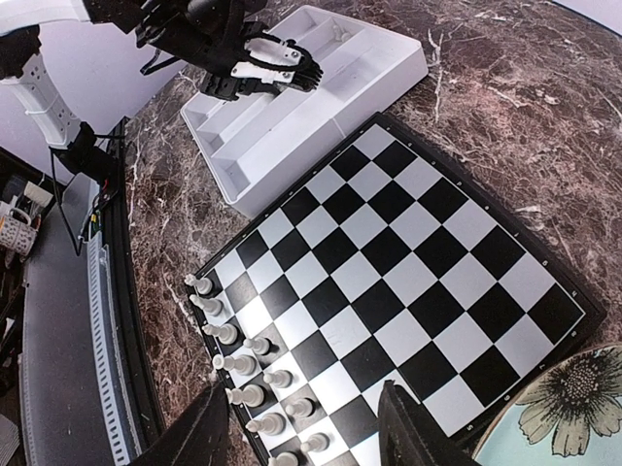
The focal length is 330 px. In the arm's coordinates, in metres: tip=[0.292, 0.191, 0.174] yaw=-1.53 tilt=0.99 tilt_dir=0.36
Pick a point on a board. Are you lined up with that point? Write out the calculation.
Board: at (385, 271)
Spot straight below the gripper: (400, 391)
Gap right in the image ≈ -0.001 m
Gap up in the image ≈ 0.093 m
Image right, in the arm's axes = (cos(yaw), sin(yaw)) = (cos(-1.53), sin(-1.53)) = (0.041, -0.999)
Image up, in the arm's axes = (-sin(yaw), cos(yaw)) = (0.999, 0.041)
Move = gap right × image right + gap up × image up = -0.001 × (0.041, -0.999) + 0.093 × (0.999, 0.041) = (0.093, 0.005) m
Goal = tip + move = (0.292, 0.191) + (0.093, 0.005) = (0.385, 0.196) m
Length of the move = √(0.093² + 0.005²) = 0.093 m
Lined up (within 0.02 m)? 0.093 ≥ 0.02, so no
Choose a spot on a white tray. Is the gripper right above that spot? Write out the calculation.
White tray: at (259, 141)
Spot straight below the gripper: (400, 391)
Gap right in the image ≈ -0.139 m
Gap up in the image ≈ 0.297 m
Image right, in the arm's axes = (cos(yaw), sin(yaw)) = (cos(-1.53), sin(-1.53)) = (0.041, -0.999)
Image up, in the arm's axes = (-sin(yaw), cos(yaw)) = (0.999, 0.041)
Move = gap right × image right + gap up × image up = -0.139 × (0.041, -0.999) + 0.297 × (0.999, 0.041) = (0.291, 0.151) m
Goal = tip + move = (0.292, 0.191) + (0.291, 0.151) = (0.583, 0.342) m
Length of the move = √(0.291² + 0.151²) = 0.328 m
Lined up (within 0.02 m)? 0.328 ≥ 0.02, so no
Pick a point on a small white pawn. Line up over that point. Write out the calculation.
Small white pawn: at (273, 422)
Spot straight below the gripper: (400, 391)
Gap right in the image ≈ -0.097 m
Gap up in the image ≈ -0.022 m
Image right, in the arm's axes = (cos(yaw), sin(yaw)) = (cos(-1.53), sin(-1.53)) = (0.041, -0.999)
Image up, in the arm's axes = (-sin(yaw), cos(yaw)) = (0.999, 0.041)
Move = gap right × image right + gap up × image up = -0.097 × (0.041, -0.999) + (-0.022) × (0.999, 0.041) = (-0.026, 0.096) m
Goal = tip + move = (0.292, 0.191) + (-0.026, 0.096) = (0.266, 0.287) m
Length of the move = √((-0.026)² + 0.096²) = 0.099 m
Lined up already (within 0.02 m)? 0.099 ≥ 0.02, so no
